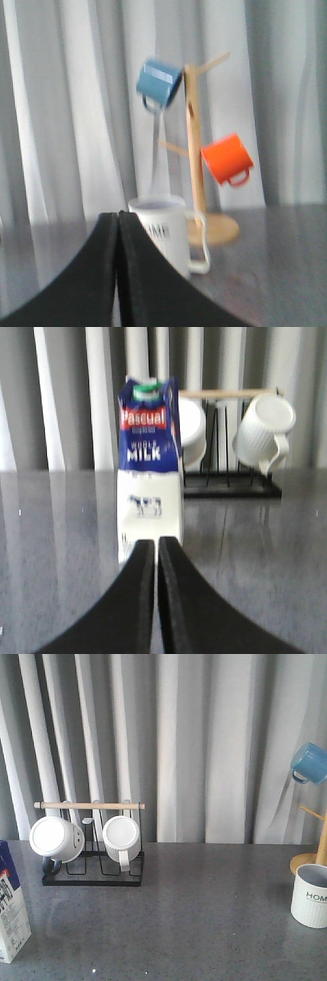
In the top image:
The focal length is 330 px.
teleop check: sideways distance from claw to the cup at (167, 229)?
Looks like 6 centimeters to the right.
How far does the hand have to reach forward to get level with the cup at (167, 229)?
Something like 29 centimeters.
